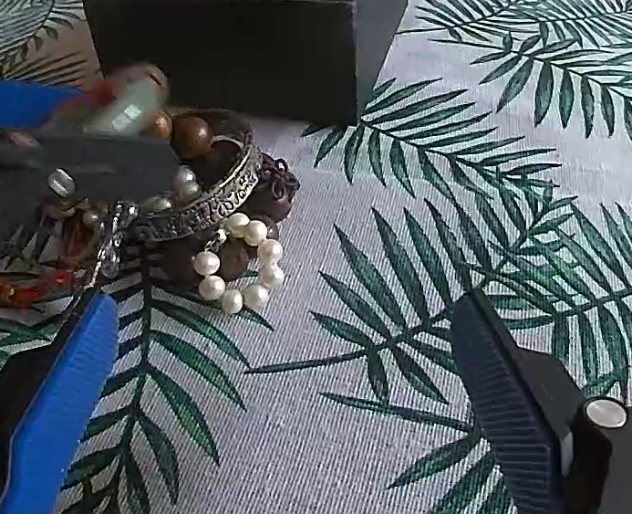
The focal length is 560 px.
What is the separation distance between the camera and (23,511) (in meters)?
0.065

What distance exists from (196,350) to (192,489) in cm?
4.4

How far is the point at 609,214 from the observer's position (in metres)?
0.186

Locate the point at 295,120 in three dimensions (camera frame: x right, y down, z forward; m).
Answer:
(-0.009, -0.057, 0.234)

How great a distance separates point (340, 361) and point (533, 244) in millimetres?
77

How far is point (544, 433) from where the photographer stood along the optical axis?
7.6cm

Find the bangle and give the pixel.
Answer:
(129, 107)

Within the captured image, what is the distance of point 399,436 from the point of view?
14.1cm

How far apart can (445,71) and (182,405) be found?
19.4 cm

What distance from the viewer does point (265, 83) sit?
0.726 ft

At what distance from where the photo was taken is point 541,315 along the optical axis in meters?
0.161

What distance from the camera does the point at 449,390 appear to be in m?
0.149

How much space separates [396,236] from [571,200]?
0.069 meters

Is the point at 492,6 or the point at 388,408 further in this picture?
the point at 492,6

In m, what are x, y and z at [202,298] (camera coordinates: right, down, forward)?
(-0.036, 0.013, 0.175)

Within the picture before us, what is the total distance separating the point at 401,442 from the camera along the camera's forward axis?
140mm

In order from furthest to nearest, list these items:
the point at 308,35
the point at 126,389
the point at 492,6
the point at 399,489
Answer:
the point at 492,6 → the point at 308,35 → the point at 126,389 → the point at 399,489

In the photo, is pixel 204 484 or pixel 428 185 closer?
pixel 204 484
